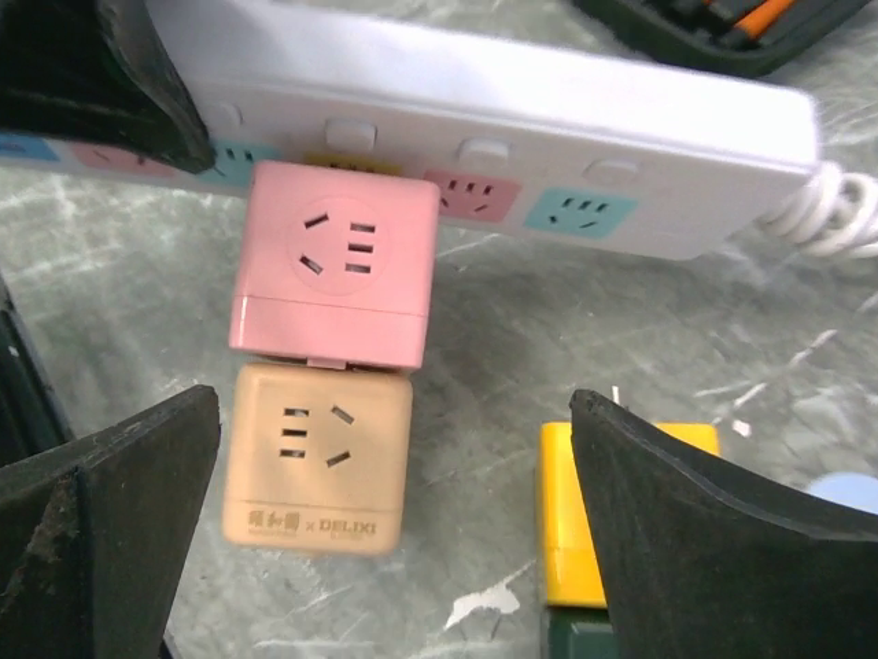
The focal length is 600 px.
For someone opposite the camera, to bring the tan cube adapter located at (317, 460) closer to the white power strip located at (509, 124), should I say move it to your left or right? Answer: Left
Which side of the tan cube adapter located at (317, 460) needs a block so the white power strip located at (509, 124) can't slide sideways into it, right or left, from the camera's view? Answer: Right
